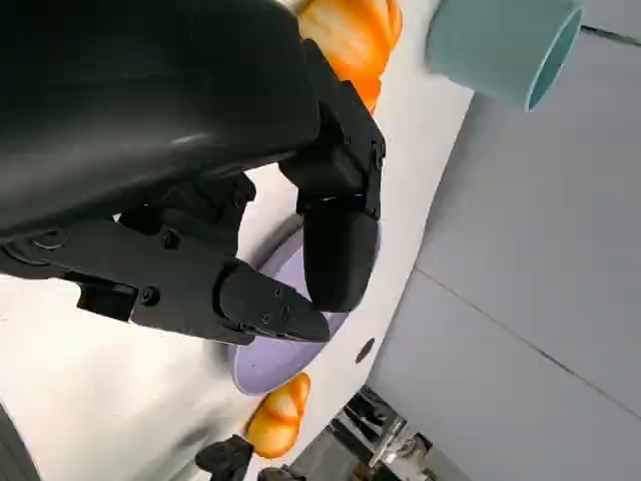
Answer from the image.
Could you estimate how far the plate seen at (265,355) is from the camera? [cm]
About 37.6 cm from the camera.
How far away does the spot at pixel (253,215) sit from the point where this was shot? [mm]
Roughly 269 mm.
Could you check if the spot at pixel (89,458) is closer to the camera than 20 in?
yes
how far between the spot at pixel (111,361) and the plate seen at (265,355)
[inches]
Roughly 6.4 in.
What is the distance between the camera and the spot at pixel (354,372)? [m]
That's 0.706 m.
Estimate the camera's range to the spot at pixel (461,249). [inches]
22.6 in.
